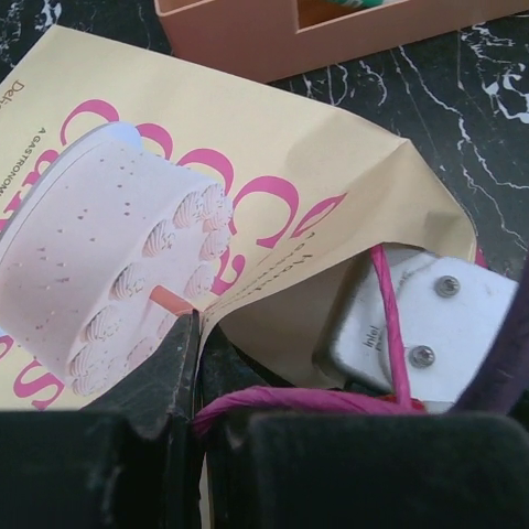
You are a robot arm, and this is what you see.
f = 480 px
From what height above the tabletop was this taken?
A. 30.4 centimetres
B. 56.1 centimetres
A
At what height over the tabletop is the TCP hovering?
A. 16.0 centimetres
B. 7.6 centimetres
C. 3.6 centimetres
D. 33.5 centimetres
A
